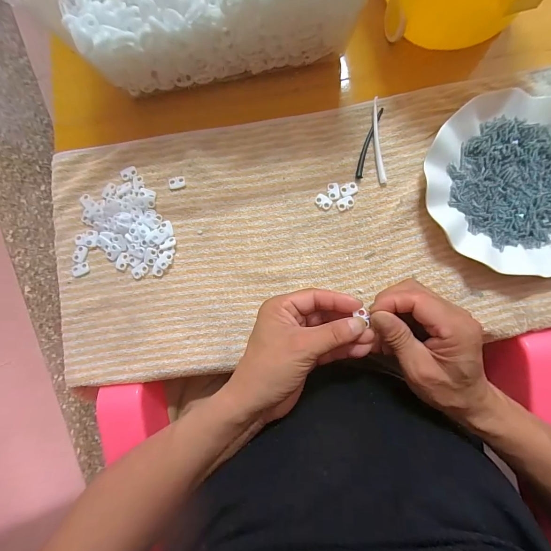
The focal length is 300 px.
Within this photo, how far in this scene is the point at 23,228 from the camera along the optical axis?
888 millimetres

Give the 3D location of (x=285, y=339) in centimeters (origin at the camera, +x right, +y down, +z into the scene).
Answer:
(0.8, 5.2, 24.1)

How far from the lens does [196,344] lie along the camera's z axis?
1.031 ft

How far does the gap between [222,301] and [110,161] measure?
0.202 meters

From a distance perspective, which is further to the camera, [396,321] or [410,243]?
[410,243]

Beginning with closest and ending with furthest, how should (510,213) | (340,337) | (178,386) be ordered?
(340,337) → (510,213) → (178,386)

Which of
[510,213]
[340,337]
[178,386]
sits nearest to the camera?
[340,337]

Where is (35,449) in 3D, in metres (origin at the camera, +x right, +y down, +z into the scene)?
(-1.012, 0.734, 1.252)

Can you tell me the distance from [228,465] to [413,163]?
0.352m

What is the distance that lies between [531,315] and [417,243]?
5.39 inches

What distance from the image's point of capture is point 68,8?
0.858ft

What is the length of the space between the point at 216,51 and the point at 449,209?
11.04 inches

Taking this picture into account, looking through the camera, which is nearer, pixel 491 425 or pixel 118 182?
pixel 491 425

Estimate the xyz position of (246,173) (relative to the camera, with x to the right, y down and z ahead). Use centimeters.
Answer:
(-3.3, -11.3, 32.9)

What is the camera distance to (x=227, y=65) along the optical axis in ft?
1.008

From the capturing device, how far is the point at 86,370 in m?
0.313

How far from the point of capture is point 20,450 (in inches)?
47.96

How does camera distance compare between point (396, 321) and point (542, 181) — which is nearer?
point (396, 321)

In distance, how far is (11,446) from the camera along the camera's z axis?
46.81 inches

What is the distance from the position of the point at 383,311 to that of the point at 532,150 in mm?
243

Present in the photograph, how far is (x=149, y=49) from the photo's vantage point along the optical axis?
0.271m

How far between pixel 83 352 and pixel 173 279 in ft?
0.404

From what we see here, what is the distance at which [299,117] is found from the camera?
331 mm
